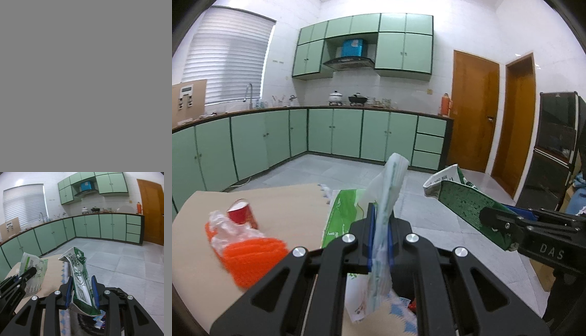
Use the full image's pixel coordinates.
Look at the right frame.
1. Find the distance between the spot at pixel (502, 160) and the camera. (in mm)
roughly 2136 millimeters
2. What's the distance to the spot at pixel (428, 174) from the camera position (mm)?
roughly 2122 millimeters
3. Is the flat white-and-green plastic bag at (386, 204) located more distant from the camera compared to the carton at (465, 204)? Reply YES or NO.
NO
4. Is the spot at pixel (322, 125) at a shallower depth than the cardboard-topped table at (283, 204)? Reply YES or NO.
NO
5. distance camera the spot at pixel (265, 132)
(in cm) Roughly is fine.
roughly 149 centimeters
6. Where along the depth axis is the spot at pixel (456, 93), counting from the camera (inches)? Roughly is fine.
roughly 85 inches
